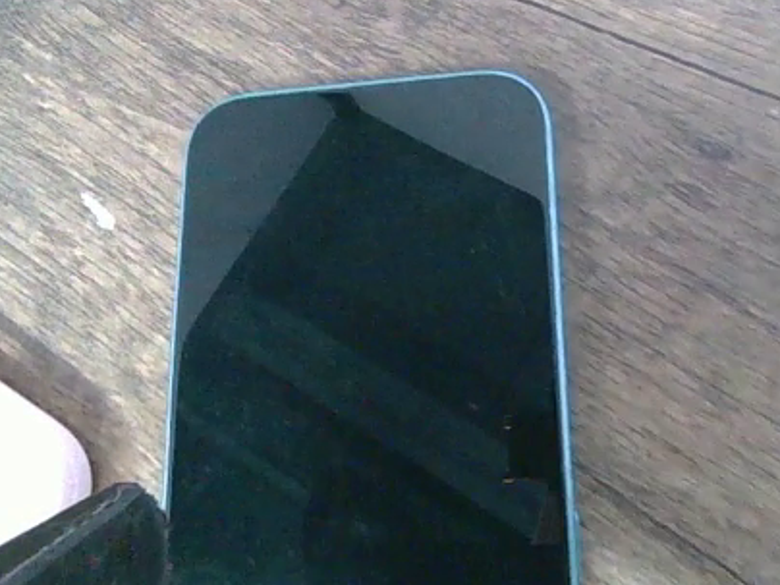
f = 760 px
[request] So if I just push forward from here, do I pass within 2 in of the phone at (367, 472)? (yes/no)
[reply] yes
[request] How far should I advance the hand so its fingertips are level with the phone at (367, 472) in inches? Digits only.
[reply] 1.1
